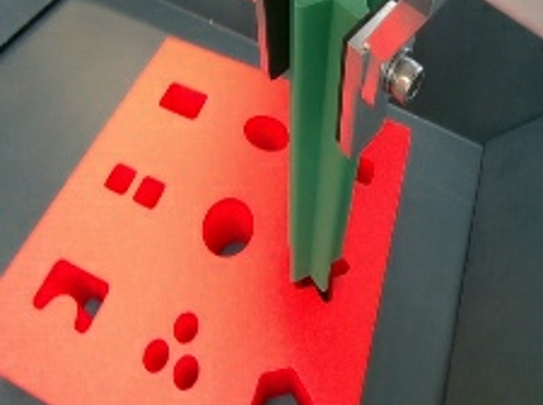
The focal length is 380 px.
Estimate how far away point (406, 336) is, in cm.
28.1
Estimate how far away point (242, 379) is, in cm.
21.6
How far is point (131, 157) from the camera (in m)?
0.283
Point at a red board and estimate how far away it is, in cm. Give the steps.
Pixel: (189, 333)
Edge pixels: (51, 210), (371, 333)
Size in the image = √((371 - 51)² + (333 - 210)²) = 343 px
Physical size ≈ 22.5 cm
Depth = focal length · physical size / size in the image = 380 · 22.5 / 343 = 24.9 cm
